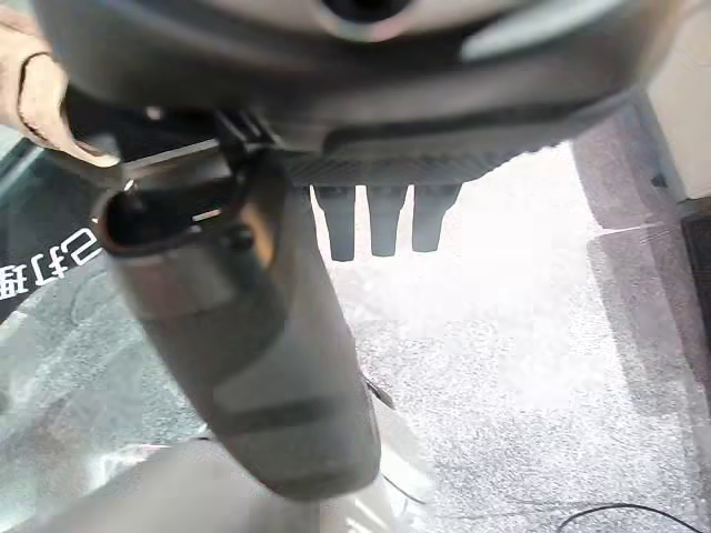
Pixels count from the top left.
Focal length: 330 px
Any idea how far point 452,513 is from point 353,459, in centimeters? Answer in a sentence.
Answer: From point 452,513 to point 353,459 it is 51.7 cm.
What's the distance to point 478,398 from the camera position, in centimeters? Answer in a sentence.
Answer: The distance from the camera to point 478,398 is 55.2 cm.
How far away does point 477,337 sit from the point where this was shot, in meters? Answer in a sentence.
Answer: Relative to the camera, point 477,337 sits at a depth of 0.606 m.
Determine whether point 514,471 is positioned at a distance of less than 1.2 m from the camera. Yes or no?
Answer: yes
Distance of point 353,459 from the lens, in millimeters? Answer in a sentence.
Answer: The camera is separated from point 353,459 by 81 mm.
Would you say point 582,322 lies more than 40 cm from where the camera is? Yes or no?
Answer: yes
